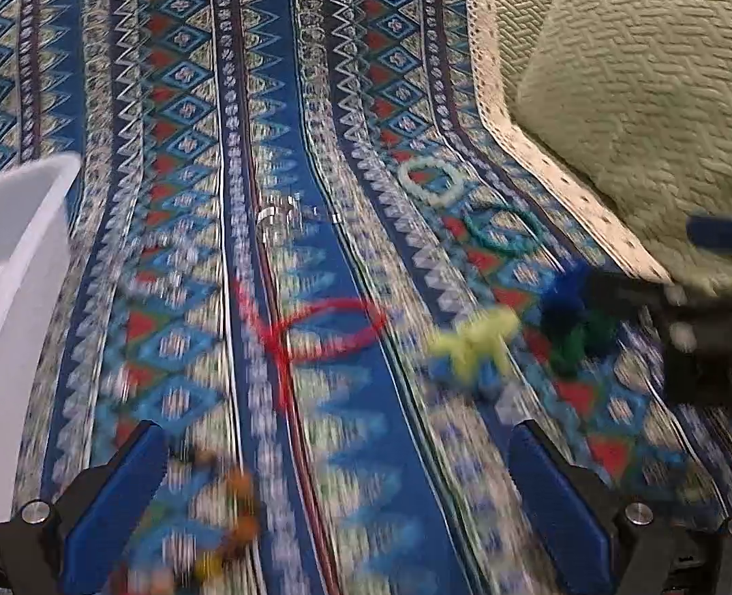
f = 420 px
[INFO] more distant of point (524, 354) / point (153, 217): point (153, 217)
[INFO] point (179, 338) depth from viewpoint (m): 0.206
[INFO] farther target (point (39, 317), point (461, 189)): point (461, 189)
